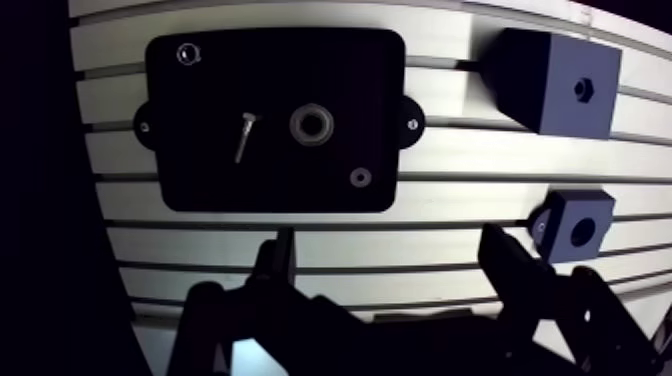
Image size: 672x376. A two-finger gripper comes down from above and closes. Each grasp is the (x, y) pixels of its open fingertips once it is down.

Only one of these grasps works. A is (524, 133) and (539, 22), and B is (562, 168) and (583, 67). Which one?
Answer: A

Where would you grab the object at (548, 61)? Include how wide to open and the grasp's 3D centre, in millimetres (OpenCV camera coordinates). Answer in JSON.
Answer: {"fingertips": [[523, 132], [546, 23]], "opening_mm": 90, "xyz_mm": [165, -87, 252]}

